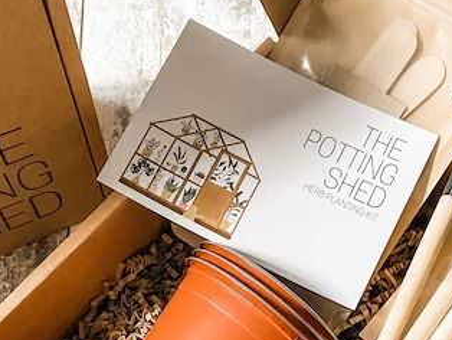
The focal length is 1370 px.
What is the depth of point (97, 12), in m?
0.923
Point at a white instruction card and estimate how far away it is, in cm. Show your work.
Pixel: (269, 163)
Endpoints: (140, 105), (396, 221)
Apparent span = √((396 - 140)² + (221 - 105)²) = 281 px
Real span ≈ 15.8 cm
Depth = focal length · real span / apparent span = 1370 · 15.8 / 281 = 77.0 cm
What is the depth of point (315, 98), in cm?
77.5
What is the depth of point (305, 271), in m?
0.767
